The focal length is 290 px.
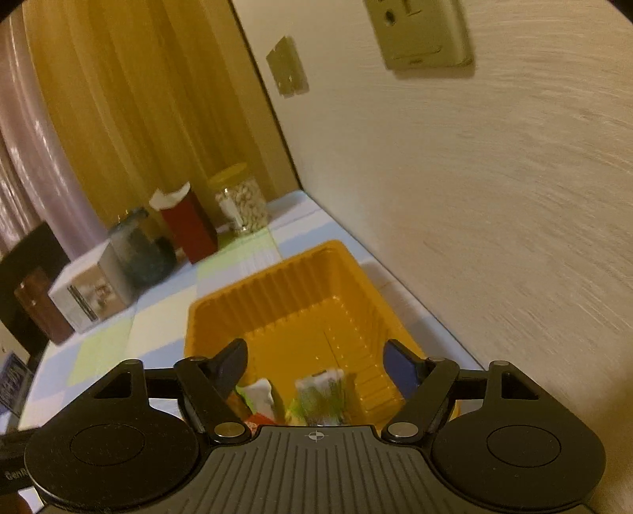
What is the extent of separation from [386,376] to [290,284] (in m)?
0.170

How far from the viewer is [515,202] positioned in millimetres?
137

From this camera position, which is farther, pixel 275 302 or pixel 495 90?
pixel 275 302

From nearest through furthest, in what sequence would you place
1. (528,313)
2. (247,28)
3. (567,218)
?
(567,218), (528,313), (247,28)

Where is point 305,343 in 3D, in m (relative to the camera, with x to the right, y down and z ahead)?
(-0.011, 0.083, 0.348)

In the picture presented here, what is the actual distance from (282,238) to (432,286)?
0.345m

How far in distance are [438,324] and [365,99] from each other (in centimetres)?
24.6

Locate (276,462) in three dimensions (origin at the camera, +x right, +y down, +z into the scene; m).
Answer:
(-0.007, 0.036, 0.048)

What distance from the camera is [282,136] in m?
0.666

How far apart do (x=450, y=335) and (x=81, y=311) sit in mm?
738

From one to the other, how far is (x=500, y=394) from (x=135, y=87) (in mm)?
775

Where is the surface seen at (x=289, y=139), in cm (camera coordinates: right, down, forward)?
(-5.7, -30.8, 63.2)

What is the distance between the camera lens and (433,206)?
8.93 inches

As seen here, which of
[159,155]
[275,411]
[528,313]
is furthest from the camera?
[159,155]

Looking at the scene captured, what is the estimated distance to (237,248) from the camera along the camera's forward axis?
0.602 m

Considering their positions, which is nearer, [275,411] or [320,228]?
[275,411]

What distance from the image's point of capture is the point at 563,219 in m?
0.107

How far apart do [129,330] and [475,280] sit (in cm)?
58.7

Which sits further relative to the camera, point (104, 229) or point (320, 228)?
point (104, 229)

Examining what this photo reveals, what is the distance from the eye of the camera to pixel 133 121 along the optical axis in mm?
526

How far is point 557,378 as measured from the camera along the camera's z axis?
142mm

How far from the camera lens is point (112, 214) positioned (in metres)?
0.611

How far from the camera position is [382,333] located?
0.857ft
